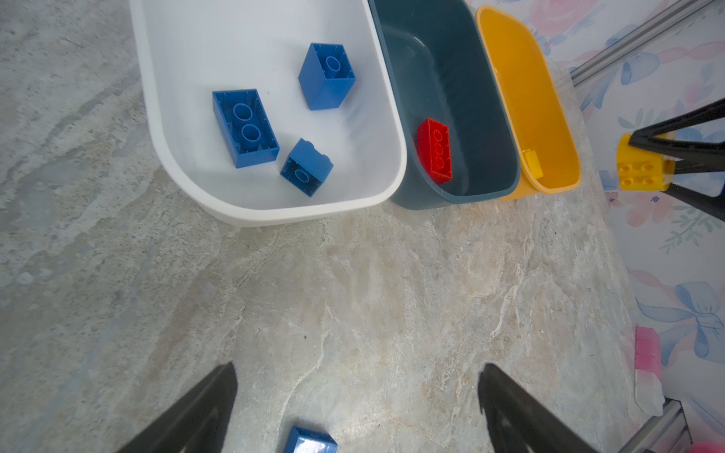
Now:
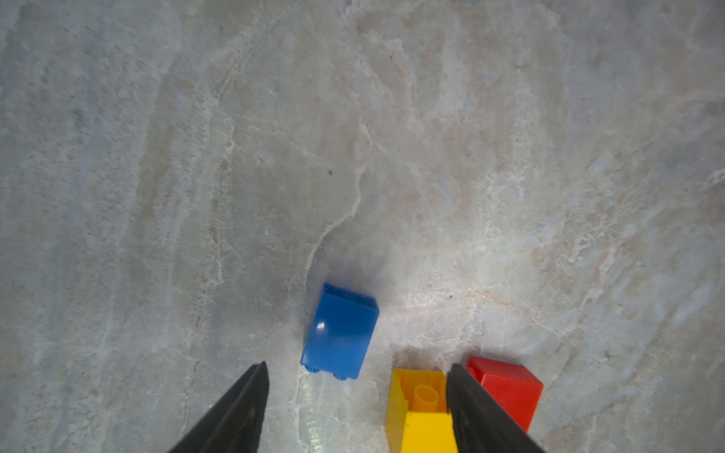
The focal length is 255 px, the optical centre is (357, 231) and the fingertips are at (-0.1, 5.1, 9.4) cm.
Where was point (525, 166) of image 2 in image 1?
[413, 330]
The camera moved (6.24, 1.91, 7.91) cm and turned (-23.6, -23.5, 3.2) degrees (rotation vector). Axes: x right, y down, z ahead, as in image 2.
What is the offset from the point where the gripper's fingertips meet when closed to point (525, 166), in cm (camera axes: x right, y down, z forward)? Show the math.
Match in image 1: (413, 330)
Lens distortion: small, but non-square pixels can throw off triangulation
Estimated depth ≈ 14.1 cm
Right of the camera ≈ 9.4 cm
Down from the camera ≈ -3.4 cm
Offset = (right, down, depth) − fingertips = (9.4, -3.4, 14.1) − (-0.1, 5.1, 9.4) = (9.5, -8.5, 4.7) cm
Between the fingers? no
